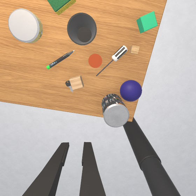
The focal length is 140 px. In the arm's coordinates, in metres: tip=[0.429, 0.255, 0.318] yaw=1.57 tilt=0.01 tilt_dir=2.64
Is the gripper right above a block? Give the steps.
Block: pixel (76, 82)
Where the gripper would land: (88, 80)
Gap right in the image ~ -0.036 m
Gap up in the image ~ 0.000 m
Image right, in the arm's axes = (cos(yaw), sin(yaw)) = (cos(1.57), sin(1.57)) = (0.001, 1.000)
Image up, in the arm's axes = (-sin(yaw), cos(yaw)) = (-1.000, 0.001)
Move = gap right * image right + gap up * image up = -0.036 * (0.001, 1.000) + 0.000 * (-1.000, 0.001) = (0.000, -0.036) m
Target = tip + move = (0.429, 0.255) + (0.000, -0.036) = (0.429, 0.219) m
Distance to move = sqrt(0.000**2 + (-0.036)**2) = 0.036 m
Lined up (within 0.02 m)? 0.036 >= 0.02, so no
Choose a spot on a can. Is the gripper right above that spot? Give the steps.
Can: pixel (114, 111)
Where the gripper would land: (88, 80)
Gap right in the image ~ 0.074 m
Gap up in the image ~ -0.066 m
Image right, in the arm's axes = (cos(yaw), sin(yaw)) = (cos(1.57), sin(1.57)) = (0.001, 1.000)
Image up, in the arm's axes = (-sin(yaw), cos(yaw)) = (-1.000, 0.001)
Move = gap right * image right + gap up * image up = 0.074 * (0.001, 1.000) + (-0.066) * (-1.000, 0.001) = (0.066, 0.074) m
Target = tip + move = (0.429, 0.255) + (0.066, 0.074) = (0.495, 0.329) m
Distance to move = sqrt(0.066**2 + 0.074**2) = 0.099 m
Lined up (within 0.02 m)? 0.099 >= 0.02, so no
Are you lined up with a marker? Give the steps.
Marker: pixel (59, 60)
Where the gripper would land: (88, 80)
Gap right in the image ~ -0.091 m
Gap up in the image ~ 0.068 m
Image right, in the arm's axes = (cos(yaw), sin(yaw)) = (cos(1.57), sin(1.57)) = (0.001, 1.000)
Image up, in the arm's axes = (-sin(yaw), cos(yaw)) = (-1.000, 0.001)
Move = gap right * image right + gap up * image up = -0.091 * (0.001, 1.000) + 0.068 * (-1.000, 0.001) = (-0.068, -0.091) m
Target = tip + move = (0.429, 0.255) + (-0.068, -0.091) = (0.361, 0.164) m
Distance to move = sqrt((-0.068)**2 + (-0.091)**2) = 0.114 m
Lined up (within 0.02 m)? 0.114 >= 0.02, so no
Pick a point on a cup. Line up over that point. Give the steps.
Cup: pixel (81, 29)
Where the gripper would land: (88, 80)
Gap right in the image ~ -0.016 m
Gap up in the image ~ 0.158 m
Image right, in the arm's axes = (cos(yaw), sin(yaw)) = (cos(1.57), sin(1.57)) = (0.001, 1.000)
Image up, in the arm's axes = (-sin(yaw), cos(yaw)) = (-1.000, 0.001)
Move = gap right * image right + gap up * image up = -0.016 * (0.001, 1.000) + 0.158 * (-1.000, 0.001) = (-0.158, -0.016) m
Target = tip + move = (0.429, 0.255) + (-0.158, -0.016) = (0.271, 0.239) m
Distance to move = sqrt((-0.158)**2 + (-0.016)**2) = 0.159 m
Lined up already (within 0.02 m)? 0.159 >= 0.02, so no
